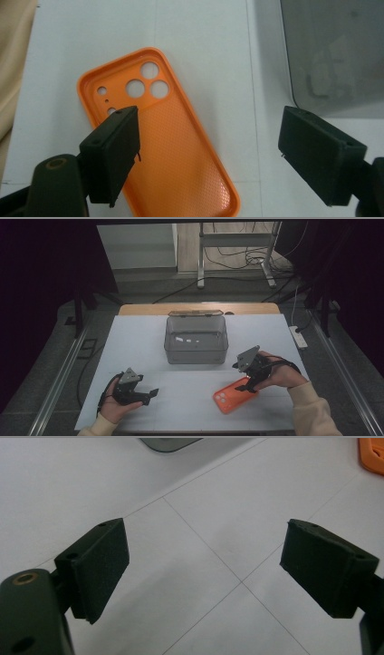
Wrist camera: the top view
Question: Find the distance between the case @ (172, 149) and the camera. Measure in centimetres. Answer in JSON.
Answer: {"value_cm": 16.4}

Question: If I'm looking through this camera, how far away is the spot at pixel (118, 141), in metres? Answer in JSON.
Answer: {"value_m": 0.074}

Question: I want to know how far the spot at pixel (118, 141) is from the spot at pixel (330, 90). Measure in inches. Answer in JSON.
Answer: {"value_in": 5.8}

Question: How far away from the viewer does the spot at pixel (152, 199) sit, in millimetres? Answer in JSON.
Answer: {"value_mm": 154}

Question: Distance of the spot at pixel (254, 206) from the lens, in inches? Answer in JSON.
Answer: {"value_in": 6.3}

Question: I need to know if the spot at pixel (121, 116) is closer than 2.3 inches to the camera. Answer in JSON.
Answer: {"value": false}

